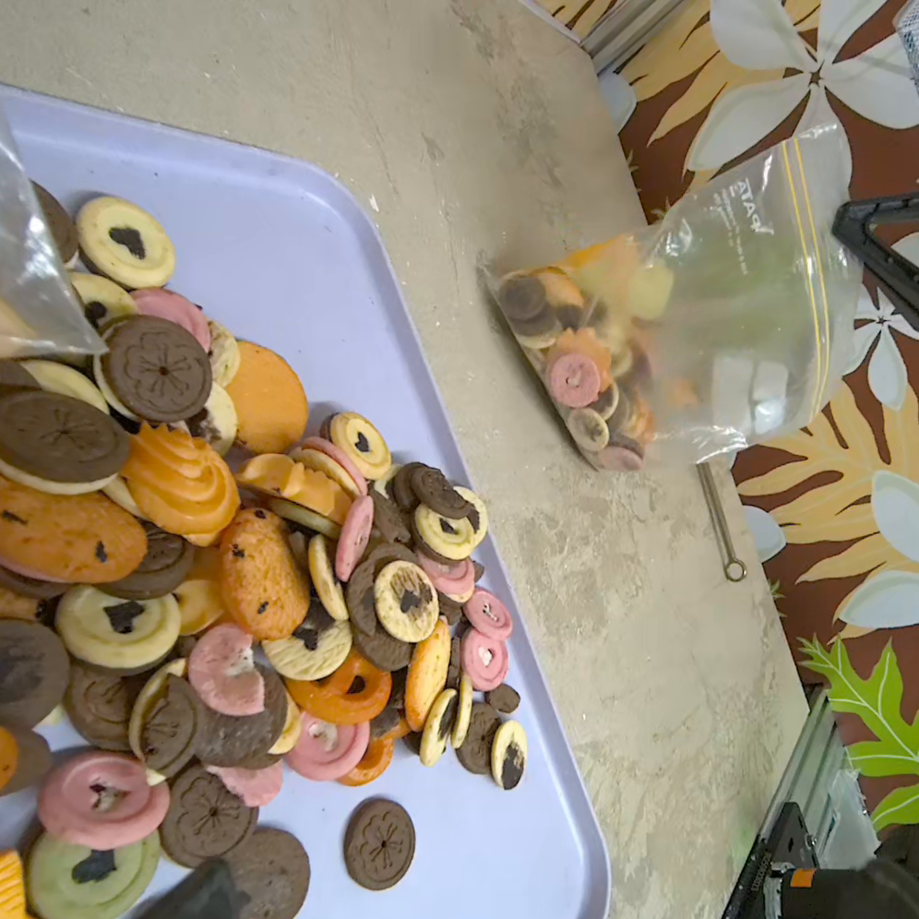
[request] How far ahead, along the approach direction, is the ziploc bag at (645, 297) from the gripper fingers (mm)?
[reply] I'd say 327 millimeters.
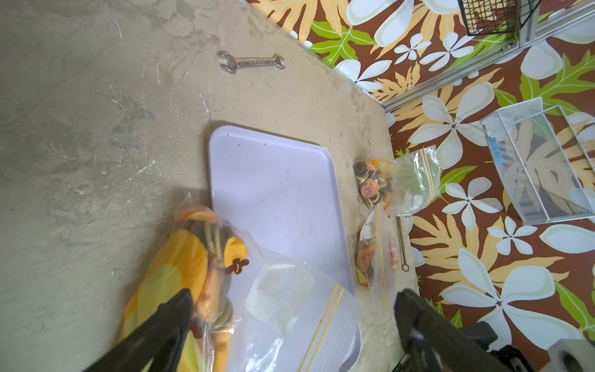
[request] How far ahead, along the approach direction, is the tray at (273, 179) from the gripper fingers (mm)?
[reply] I'd say 243 millimeters.
